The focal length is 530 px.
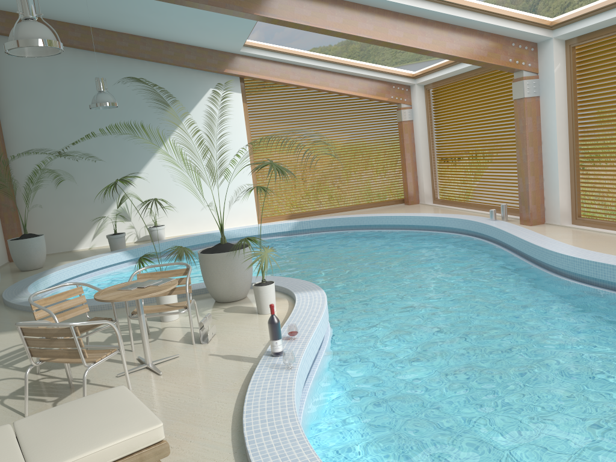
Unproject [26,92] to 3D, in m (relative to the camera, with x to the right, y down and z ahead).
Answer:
(-6.28, -3.08, 11.88)

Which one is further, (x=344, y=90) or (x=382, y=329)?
(x=344, y=90)

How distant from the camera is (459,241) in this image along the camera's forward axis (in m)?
9.95

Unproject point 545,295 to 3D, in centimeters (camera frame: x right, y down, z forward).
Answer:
(279, 76, 626)

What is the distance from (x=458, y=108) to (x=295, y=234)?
4845mm

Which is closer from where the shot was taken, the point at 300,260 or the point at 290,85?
the point at 300,260

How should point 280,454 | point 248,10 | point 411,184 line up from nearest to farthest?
point 280,454 → point 248,10 → point 411,184

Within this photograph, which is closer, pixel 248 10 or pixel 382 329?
pixel 382 329

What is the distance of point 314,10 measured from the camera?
7.94m

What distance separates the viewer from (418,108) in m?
13.5

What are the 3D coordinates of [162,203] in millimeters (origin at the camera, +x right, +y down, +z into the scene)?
(-3506, -661, 12874)

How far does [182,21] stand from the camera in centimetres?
1040

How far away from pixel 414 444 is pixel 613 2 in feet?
22.0

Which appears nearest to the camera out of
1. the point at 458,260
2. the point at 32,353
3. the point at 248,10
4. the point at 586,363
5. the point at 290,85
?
the point at 32,353

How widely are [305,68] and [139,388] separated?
33.6ft

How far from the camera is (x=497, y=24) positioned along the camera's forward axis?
27.1 feet

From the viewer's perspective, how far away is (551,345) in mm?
4839

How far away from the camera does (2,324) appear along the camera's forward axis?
670 cm

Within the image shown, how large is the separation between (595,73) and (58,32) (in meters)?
10.6

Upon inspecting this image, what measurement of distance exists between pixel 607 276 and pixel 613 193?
2886 millimetres

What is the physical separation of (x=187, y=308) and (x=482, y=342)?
2847 millimetres

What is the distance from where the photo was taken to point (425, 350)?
5.05m

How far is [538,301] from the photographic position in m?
6.08
